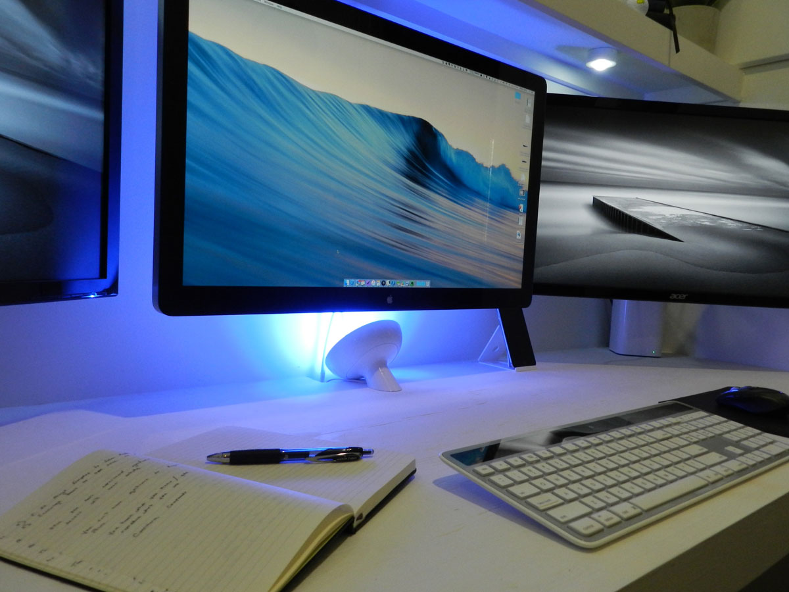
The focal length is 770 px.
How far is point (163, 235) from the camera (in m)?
0.771
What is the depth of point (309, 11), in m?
0.864
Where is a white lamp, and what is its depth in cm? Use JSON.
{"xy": [367, 354], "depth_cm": 102.9}
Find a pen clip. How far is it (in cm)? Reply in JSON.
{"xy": [338, 454], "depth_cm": 66.2}
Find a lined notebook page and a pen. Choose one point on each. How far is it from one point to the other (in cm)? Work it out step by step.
Lined notebook page: at (298, 474), depth: about 63.6 cm
Pen: at (289, 455), depth: about 66.0 cm
Offset across the image: about 1.5 cm
Depth offset = 66.0 - 63.6 = 2.4 cm
Straight-line distance = sqrt(offset across the image^2 + depth offset^2) = sqrt(1.5^2 + 2.4^2) = 2.8 cm
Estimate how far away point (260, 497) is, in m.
0.552
